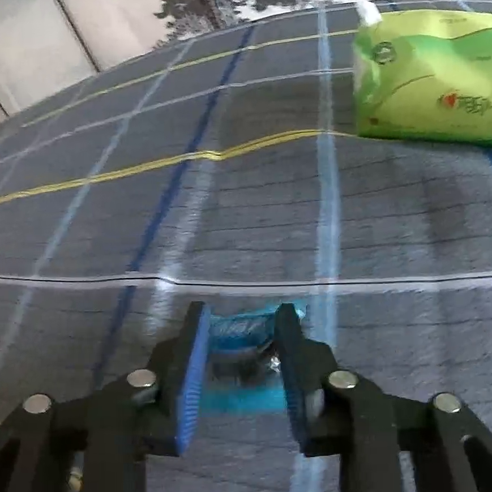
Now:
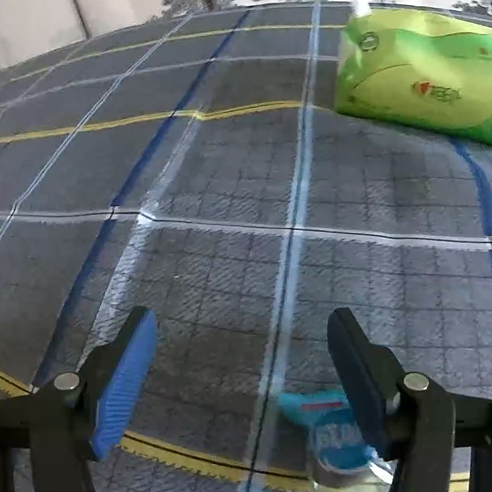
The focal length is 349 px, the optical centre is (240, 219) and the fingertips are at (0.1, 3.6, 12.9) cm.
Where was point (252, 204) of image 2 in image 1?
[279, 257]
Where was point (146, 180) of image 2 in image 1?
[163, 238]
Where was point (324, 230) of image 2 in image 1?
[359, 281]
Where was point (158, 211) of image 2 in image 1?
[179, 273]
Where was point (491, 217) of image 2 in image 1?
out of view
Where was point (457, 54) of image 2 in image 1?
[481, 55]
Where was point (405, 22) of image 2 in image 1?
[420, 26]
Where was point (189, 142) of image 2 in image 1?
[205, 189]
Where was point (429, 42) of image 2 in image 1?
[449, 46]
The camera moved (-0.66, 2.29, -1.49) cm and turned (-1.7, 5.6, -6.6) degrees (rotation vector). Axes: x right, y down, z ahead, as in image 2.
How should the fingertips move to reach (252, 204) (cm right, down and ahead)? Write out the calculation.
Same point in image 1: (279, 257)
Lens distortion: small
With the camera's turn undone = (279, 257) rotated by (1.7, -5.6, 6.6) degrees = (241, 249)
Shift in y = 249 − 204 = 45 px
Pixels from centre = 249 − 219 = 30 px
Depth = (focal length × move down − pixels from centre × move ahead) / shift = (349 × 2.29 − 30 × (-1.49)) / 45 = (799.21 − (-44.7)) / 45 = 843.91 / 45 = 18.8 cm
Right of the camera = (x − centre x) × depth / focal length = (252 − 240) × 18.8 / 349 = 0.6 cm
Down from the camera = (y − centre y) × depth / focal length = (204 − 219) × 18.8 / 349 = -0.8 cm
From the fingertips = (right, down, depth) − fingertips = (0.6, -0.8, 18.8) − (0.1, 3.6, 12.9) = (0.5, -4.4, 5.9) cm
Between the fingers? no
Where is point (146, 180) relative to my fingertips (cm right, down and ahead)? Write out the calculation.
Same point in image 1: (163, 238)
Lens distortion: small
With the camera's turn undone = (163, 238) rotated by (1.7, -5.6, 6.6) degrees = (125, 217)
Shift in y = 217 − 180 = 37 px
Pixels from centre = 217 − 219 = -2 px
Depth = (focal length × move down − pixels from centre × move ahead) / shift = (349 × 2.29 − (-2) × (-1.49)) / 37 = (799.21 − 2.98) / 37 = 796.23 / 37 = 21.5 cm
Right of the camera ≈ -6.0 cm
Down from the camera ≈ -2.5 cm
From the fingertips = (right, down, depth) − fingertips = (-6.0, -2.5, 21.5) − (0.1, 3.6, 12.9) = (-6.1, -6.1, 8.6) cm
Between the fingers? no
